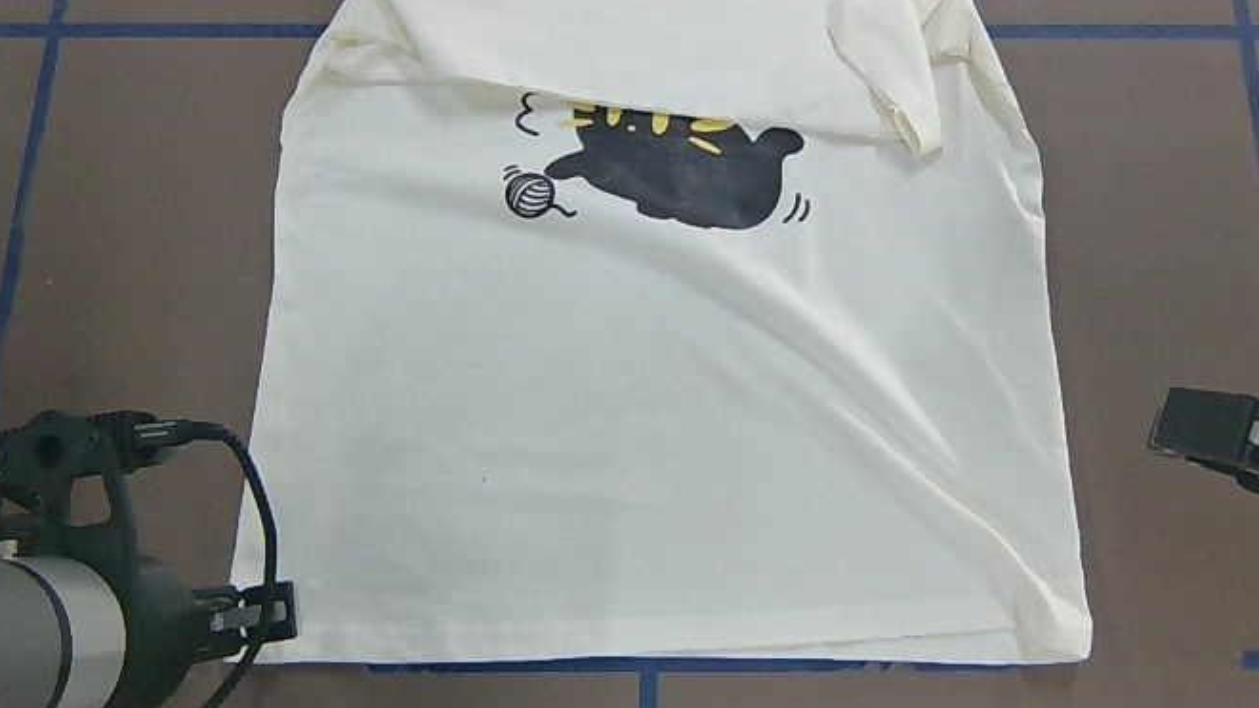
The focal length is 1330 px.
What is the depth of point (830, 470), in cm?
79.3
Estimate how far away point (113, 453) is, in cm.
58.7
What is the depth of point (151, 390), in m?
0.811
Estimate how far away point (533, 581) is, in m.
0.767
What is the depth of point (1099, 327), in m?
0.827
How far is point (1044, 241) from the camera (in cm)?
84.6
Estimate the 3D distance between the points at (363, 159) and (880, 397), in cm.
35.8
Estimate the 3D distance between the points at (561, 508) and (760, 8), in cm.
35.2
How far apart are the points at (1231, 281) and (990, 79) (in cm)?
19.7
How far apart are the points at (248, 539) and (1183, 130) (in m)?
0.640
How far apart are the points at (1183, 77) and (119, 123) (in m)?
0.702
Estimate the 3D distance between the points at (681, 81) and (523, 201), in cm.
13.0
